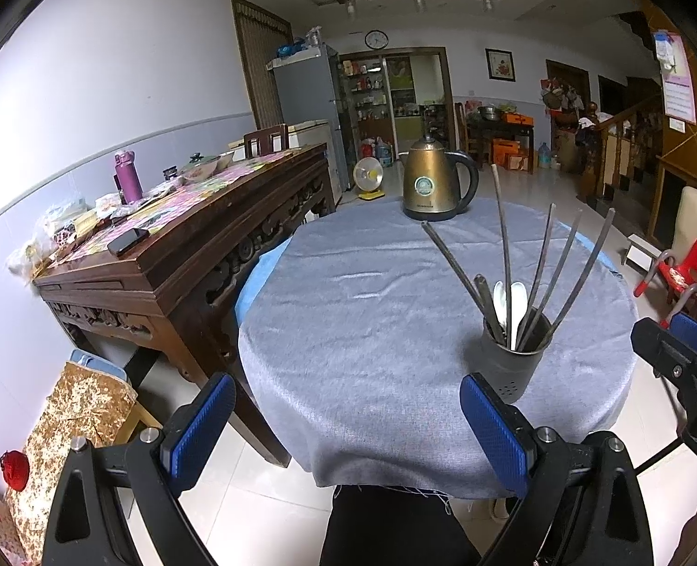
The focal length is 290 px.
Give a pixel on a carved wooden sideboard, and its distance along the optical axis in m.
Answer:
(198, 247), 0.473 m

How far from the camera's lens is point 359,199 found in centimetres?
289.2

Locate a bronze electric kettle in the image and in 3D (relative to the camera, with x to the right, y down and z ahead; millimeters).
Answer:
(434, 182), at (227, -268, 697)

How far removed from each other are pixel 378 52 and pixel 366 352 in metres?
5.004

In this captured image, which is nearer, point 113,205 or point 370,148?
point 113,205

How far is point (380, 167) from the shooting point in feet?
9.024

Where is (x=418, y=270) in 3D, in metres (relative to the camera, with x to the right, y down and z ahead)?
(0.139, -0.026, 0.556)

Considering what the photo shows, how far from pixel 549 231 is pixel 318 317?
376mm

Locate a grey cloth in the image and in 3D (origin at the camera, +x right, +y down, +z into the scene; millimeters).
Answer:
(369, 311), at (35, 48, 474)

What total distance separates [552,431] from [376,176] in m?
2.944

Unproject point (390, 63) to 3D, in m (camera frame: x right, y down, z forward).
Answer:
(0.742, -3.828, 3.809)

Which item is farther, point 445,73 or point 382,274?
point 445,73

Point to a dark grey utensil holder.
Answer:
(514, 362)

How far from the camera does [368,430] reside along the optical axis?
0.297 m

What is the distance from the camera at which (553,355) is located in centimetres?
32.6

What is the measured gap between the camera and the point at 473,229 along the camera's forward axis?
67.3 centimetres

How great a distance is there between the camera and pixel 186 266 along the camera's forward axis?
441 mm

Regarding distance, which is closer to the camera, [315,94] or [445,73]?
[315,94]

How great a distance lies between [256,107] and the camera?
2.334m

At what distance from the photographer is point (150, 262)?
36.0 centimetres

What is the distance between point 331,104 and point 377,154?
1.713 metres
